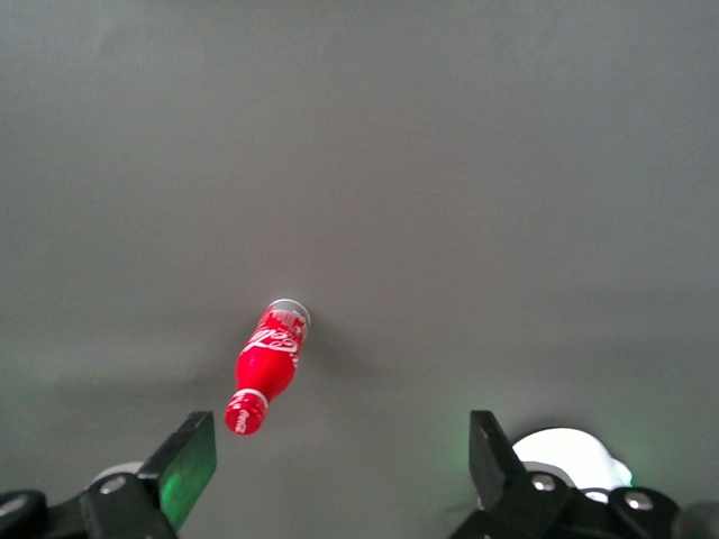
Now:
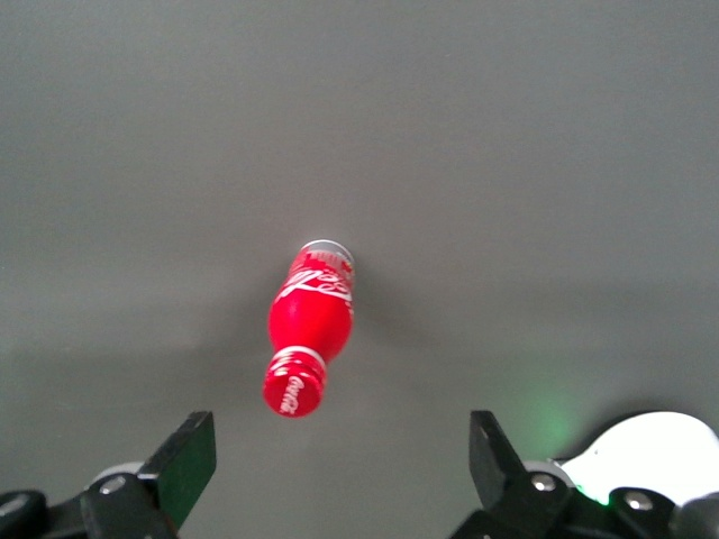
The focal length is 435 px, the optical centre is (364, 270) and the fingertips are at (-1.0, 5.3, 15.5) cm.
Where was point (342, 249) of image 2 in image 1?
[299, 307]
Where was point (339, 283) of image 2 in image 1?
[287, 339]
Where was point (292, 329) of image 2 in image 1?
[249, 376]
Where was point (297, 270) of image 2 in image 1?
[260, 327]
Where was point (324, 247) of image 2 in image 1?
[284, 306]
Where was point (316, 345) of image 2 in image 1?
[262, 388]
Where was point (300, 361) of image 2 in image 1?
[248, 399]
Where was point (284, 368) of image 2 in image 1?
[238, 404]
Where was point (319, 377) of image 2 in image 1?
[260, 411]
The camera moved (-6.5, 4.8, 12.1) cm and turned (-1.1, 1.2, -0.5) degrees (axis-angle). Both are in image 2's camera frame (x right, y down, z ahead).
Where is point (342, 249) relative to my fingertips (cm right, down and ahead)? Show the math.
Match in image 1: (299, 307)
Lens distortion: small
With the camera's turn undone = (299, 307) rotated by (1.1, -1.2, 0.5) degrees = (289, 298)
Shift in x = 289 - 342 = -53 px
Pixels from centre = 289 - 364 = -75 px
Depth = (focal length · move right - pixels from centre · move ahead) / shift = (435 · (-6.5) - (-75) · 12.1) / (-53) = (-2827.5 - (-907.5)) / (-53) = -1920 / (-53) = 36.2 cm
Right of the camera = (x - centre x) · depth / focal length = (342 - 364) · 36.2 / 435 = -1.8 cm
Down from the camera = (y - centre y) · depth / focal length = (249 - 270) · 36.2 / 435 = -1.7 cm
Offset = (right, down, depth) - fingertips = (-1.8, -1.7, 36.2) - (-1.0, 5.3, 15.5) = (-0.8, -7.0, 20.7) cm
Between the fingers? no
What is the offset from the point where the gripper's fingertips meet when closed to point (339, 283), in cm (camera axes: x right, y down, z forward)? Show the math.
Match in image 1: (287, 339)
Lens distortion: small
With the camera's turn undone = (287, 339) rotated by (1.1, -1.2, 0.5) degrees = (277, 330)
Shift in x = 277 - 339 = -62 px
Pixels from centre = 277 - 364 = -87 px
Depth = (focal length · move right - pixels from centre · move ahead) / shift = (435 · (-6.5) - (-87) · 12.1) / (-62) = (-2827.5 - (-1052.7)) / (-62) = -1774.8 / (-62) = 28.6 cm
Right of the camera = (x - centre x) · depth / focal length = (339 - 364) · 28.6 / 435 = -1.6 cm
Down from the camera = (y - centre y) · depth / focal length = (283 - 270) · 28.6 / 435 = 0.9 cm
Offset = (right, down, depth) - fingertips = (-1.6, 0.9, 28.6) - (-1.0, 5.3, 15.5) = (-0.6, -4.4, 13.1) cm
Between the fingers? no
